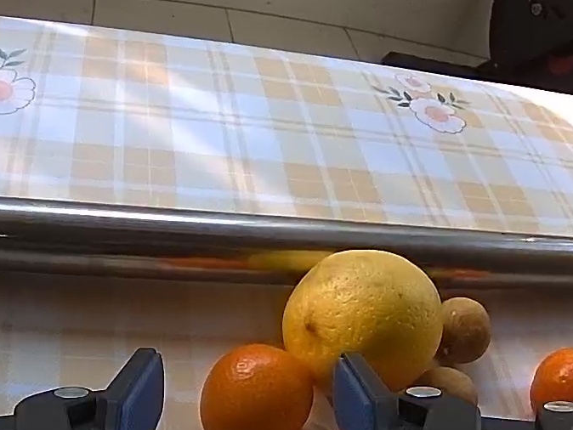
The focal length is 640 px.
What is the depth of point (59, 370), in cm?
21.6
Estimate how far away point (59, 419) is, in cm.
9.1
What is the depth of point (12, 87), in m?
0.316
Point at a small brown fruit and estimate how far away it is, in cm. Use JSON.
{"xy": [467, 328], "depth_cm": 25.1}
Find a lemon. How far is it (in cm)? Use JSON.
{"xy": [372, 305], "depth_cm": 20.4}
